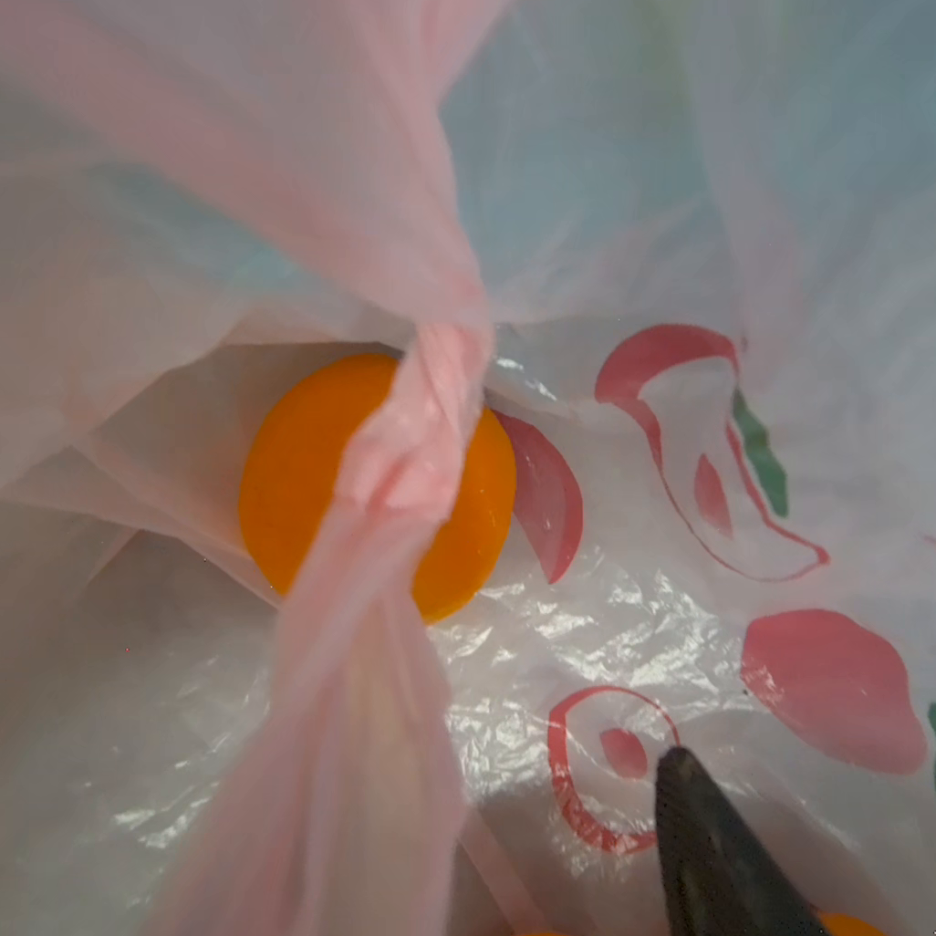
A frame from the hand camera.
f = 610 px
Please report the distance between the fingertips and the orange at (266, 508). (Unit: cm) Roughly is fine.
10
